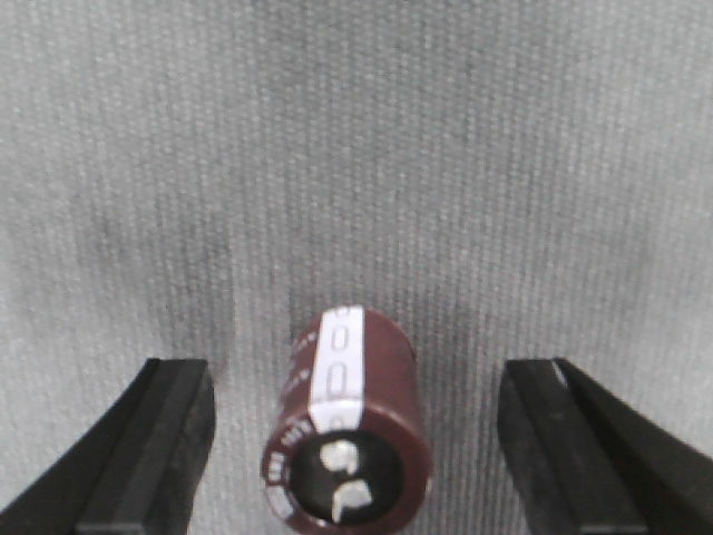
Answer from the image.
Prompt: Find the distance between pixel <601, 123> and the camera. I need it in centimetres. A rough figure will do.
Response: 11

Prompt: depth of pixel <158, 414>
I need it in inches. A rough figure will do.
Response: 4

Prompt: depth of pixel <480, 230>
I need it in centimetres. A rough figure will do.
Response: 12

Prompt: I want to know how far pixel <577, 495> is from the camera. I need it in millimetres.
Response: 74

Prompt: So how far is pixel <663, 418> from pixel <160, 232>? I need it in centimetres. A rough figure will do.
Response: 12

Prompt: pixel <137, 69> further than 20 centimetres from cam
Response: no

